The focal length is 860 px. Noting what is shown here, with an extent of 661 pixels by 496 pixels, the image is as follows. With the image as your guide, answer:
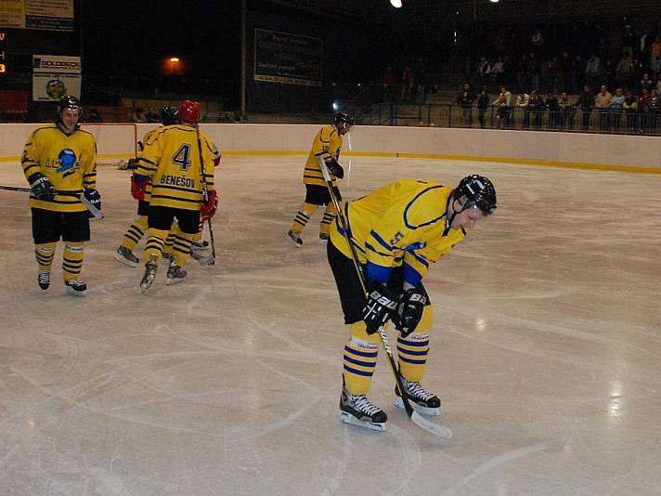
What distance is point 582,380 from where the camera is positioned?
4055mm

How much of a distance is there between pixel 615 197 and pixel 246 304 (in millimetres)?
7473

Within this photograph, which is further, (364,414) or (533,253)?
(533,253)

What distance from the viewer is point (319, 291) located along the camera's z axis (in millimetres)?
5761

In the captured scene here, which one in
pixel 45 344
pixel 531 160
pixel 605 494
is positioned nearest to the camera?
pixel 605 494

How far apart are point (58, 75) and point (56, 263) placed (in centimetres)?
1256

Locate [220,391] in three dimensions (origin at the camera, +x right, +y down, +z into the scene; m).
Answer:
(-0.48, 0.63, 3.76)

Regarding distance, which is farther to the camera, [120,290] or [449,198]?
[120,290]

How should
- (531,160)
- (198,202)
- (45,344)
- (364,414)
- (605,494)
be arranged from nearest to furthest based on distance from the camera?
(605,494), (364,414), (45,344), (198,202), (531,160)

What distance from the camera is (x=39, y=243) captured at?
5399 millimetres

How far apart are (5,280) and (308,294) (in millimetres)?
2086

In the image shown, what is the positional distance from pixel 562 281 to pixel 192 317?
9.05ft

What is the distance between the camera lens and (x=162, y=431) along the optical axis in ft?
10.8

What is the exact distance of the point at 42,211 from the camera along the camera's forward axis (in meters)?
5.32

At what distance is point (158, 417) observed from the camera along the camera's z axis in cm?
343

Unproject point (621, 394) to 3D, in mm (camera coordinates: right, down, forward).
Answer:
(1297, 652, 3865)

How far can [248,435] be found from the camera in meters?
3.26

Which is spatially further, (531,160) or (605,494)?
(531,160)

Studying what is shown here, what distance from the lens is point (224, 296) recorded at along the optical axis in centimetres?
557

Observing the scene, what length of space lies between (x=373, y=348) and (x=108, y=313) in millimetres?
2299

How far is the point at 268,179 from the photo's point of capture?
12.6 meters

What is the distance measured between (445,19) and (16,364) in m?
20.9

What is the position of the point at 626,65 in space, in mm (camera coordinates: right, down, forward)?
(6340, -3912, 18599)
